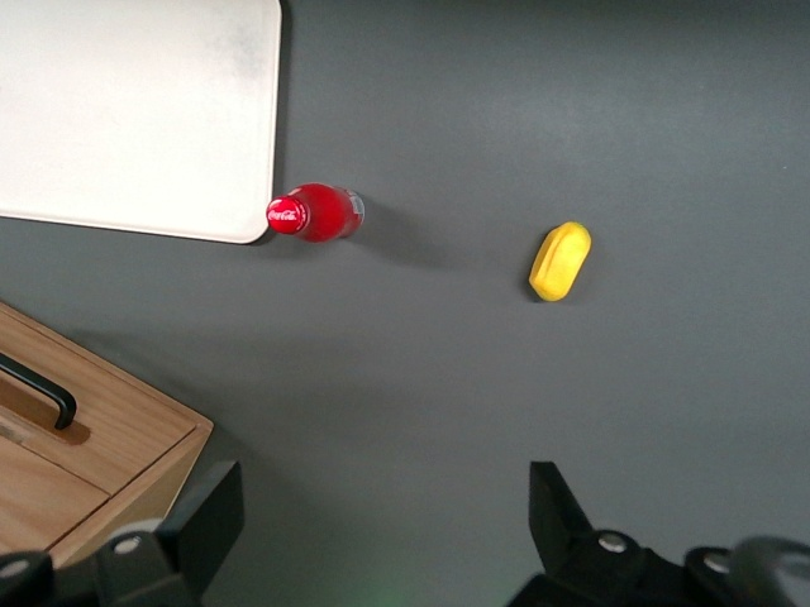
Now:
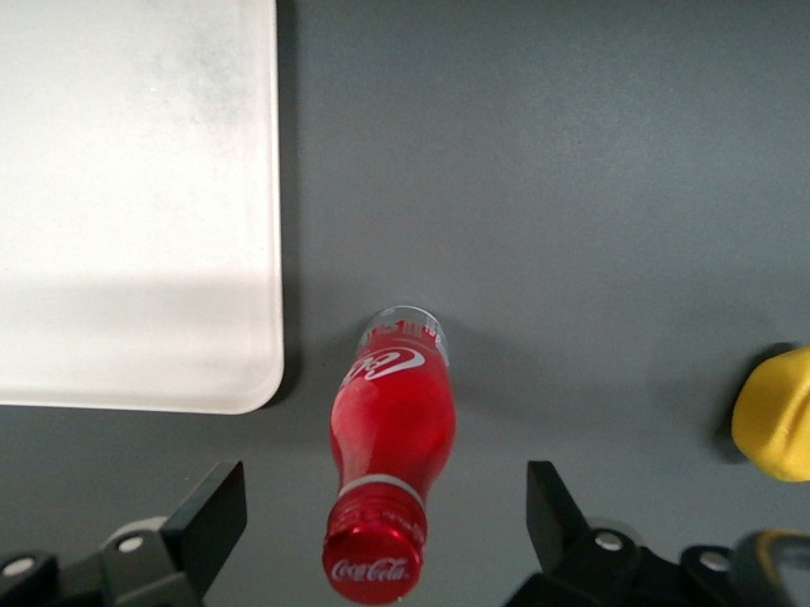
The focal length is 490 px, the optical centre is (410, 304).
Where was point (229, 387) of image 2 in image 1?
[239, 229]
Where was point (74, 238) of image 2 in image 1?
[161, 135]
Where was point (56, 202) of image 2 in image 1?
[154, 115]
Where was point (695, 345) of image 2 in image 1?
[510, 224]
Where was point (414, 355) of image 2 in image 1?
[329, 185]
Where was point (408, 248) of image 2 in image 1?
[345, 153]
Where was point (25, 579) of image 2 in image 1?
on the gripper
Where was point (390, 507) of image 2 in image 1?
[293, 197]
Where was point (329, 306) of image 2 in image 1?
[299, 185]
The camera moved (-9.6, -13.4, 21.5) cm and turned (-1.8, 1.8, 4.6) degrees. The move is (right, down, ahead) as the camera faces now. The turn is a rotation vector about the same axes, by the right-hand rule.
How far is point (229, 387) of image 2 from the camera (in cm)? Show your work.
Same point in image 1: (239, 229)
Lens distortion: small
With the camera's turn undone = (239, 229) rotated by (1.8, -1.8, -4.6) degrees = (214, 227)
Disparity in y = 227 - 387 = -160 px
Pixels from centre = 227 - 304 = -77 px
Depth = (focal length · move down - pixels from centre · move ahead) / disparity = (490 · (-13.4) - (-77) · 21.5) / (-160) = (-6566 - (-1655.5)) / (-160) = -4910.5 / (-160) = 30.7 cm
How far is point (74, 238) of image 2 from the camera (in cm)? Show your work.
Same point in image 1: (161, 135)
Lens distortion: small
With the camera's turn undone = (161, 135) rotated by (1.8, -1.8, -4.6) degrees = (125, 136)
Disparity in y = 136 - 238 = -102 px
Pixels from centre = 136 - 304 = -168 px
Depth = (focal length · move down - pixels from centre · move ahead) / disparity = (490 · (-13.4) - (-168) · 21.5) / (-102) = (-6566 - (-3612)) / (-102) = -2954 / (-102) = 29.0 cm
